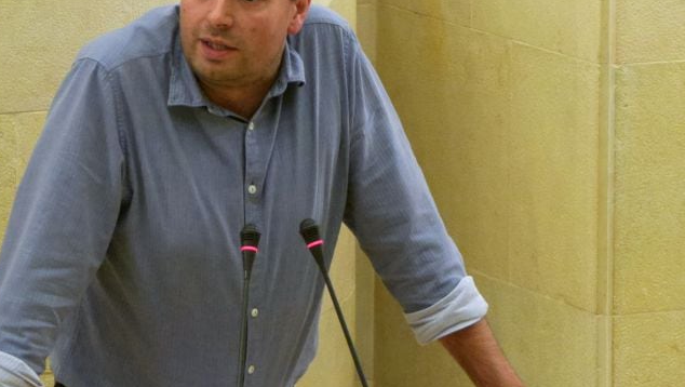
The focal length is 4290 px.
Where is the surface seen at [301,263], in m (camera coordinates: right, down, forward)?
(-0.08, 0.15, 8.96)

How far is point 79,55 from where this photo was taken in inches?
337

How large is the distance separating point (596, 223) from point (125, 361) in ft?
12.3

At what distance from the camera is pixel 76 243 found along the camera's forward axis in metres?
8.21

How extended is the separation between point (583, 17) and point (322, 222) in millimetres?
3444

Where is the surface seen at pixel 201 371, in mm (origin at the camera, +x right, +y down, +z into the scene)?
(-294, 371, 8959)

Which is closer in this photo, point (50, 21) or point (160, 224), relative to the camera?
point (160, 224)

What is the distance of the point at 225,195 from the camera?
8.71 metres

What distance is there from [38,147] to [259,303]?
0.77 meters

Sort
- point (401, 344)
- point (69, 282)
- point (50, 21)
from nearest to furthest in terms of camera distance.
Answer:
1. point (69, 282)
2. point (50, 21)
3. point (401, 344)

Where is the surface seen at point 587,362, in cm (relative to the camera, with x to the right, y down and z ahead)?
(72, 50, 1273)

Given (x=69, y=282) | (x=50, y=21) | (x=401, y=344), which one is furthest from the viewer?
(x=401, y=344)

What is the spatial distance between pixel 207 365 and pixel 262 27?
87 centimetres

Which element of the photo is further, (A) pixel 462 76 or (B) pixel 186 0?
(A) pixel 462 76

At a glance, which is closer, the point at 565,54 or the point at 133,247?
the point at 133,247

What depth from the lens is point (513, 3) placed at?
1309 centimetres

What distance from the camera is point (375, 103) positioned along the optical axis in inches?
355

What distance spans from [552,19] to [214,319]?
396 cm

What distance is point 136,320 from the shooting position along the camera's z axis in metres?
8.89

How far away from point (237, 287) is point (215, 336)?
135 mm

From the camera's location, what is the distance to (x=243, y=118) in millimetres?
8724

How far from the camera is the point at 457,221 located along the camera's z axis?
551 inches

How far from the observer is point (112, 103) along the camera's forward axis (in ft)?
27.7
